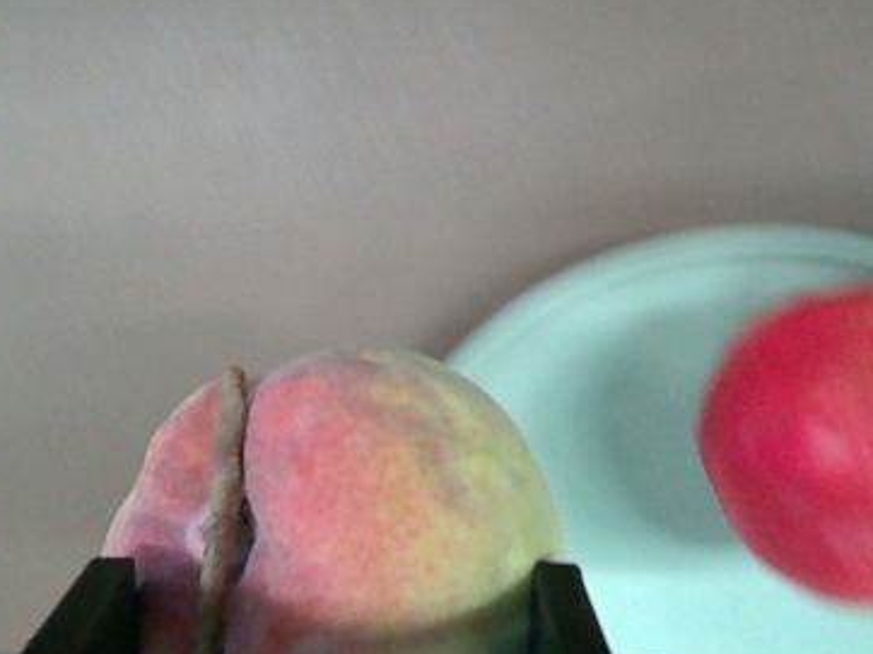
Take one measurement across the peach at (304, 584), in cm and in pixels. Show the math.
Actual size ~ 6.8 cm
Edge pixels: (144, 608), (557, 547)
Apparent size = sqrt((557 - 144)**2 + (608 - 547)**2) = 417 px
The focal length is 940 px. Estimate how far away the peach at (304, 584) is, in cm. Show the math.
Depth = focal length * actual size / apparent size = 940 * 6.8 / 417 = 15.3 cm
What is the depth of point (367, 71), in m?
0.293
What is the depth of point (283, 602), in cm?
14.0
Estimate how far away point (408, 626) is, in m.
0.139
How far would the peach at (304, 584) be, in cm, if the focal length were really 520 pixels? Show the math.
Depth = focal length * actual size / apparent size = 520 * 6.8 / 417 = 8.5 cm
